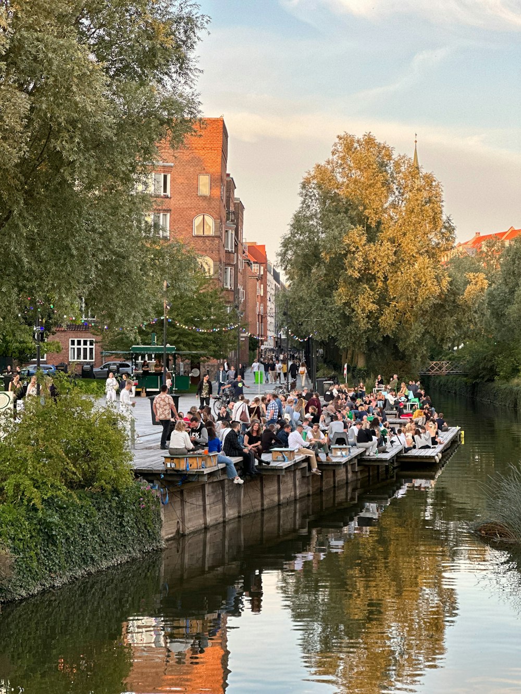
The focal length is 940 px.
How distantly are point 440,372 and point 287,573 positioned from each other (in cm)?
5557

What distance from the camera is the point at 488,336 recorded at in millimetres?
66125

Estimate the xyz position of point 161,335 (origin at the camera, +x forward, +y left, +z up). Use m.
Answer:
(48.00, 5.05, 0.58)

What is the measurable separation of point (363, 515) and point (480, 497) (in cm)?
413

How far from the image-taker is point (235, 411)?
87.8ft

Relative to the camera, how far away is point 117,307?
2055 centimetres

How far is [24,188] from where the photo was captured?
61.3 feet

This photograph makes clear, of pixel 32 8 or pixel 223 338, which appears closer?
pixel 32 8

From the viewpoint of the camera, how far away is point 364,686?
472 inches

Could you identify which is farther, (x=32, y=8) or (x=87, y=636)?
(x=32, y=8)

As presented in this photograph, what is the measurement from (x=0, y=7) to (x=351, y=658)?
1235 cm

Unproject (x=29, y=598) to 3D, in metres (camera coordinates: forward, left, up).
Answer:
(14.82, 3.62, -3.95)

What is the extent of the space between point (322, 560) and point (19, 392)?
14.3 metres

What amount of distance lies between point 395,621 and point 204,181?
2014 inches

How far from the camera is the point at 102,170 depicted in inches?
736

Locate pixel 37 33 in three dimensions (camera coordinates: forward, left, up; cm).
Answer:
(1723, 408, 573)

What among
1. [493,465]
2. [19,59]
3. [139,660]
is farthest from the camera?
[493,465]

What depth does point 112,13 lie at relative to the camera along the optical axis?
19.7 metres

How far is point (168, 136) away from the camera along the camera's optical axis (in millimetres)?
21422

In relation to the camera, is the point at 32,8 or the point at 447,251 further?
the point at 447,251

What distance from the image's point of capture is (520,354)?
6200cm

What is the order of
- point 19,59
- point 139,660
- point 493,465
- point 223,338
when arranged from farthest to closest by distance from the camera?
point 223,338 → point 493,465 → point 19,59 → point 139,660

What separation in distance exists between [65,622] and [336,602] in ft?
15.0
